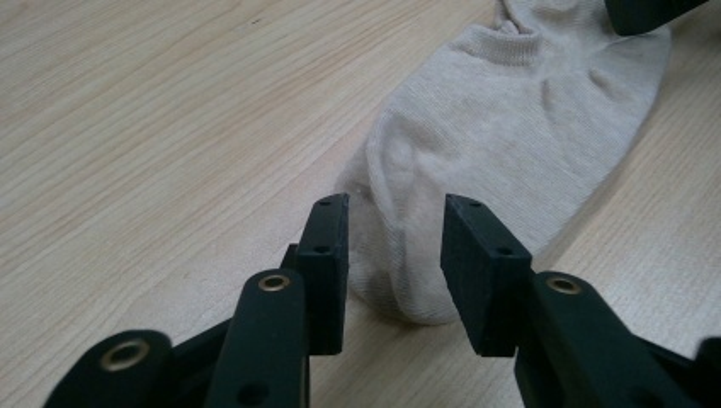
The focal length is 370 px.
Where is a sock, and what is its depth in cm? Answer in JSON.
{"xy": [504, 130], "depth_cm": 15.6}
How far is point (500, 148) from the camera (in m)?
0.15
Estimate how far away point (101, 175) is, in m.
0.16
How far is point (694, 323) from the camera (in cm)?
12.4
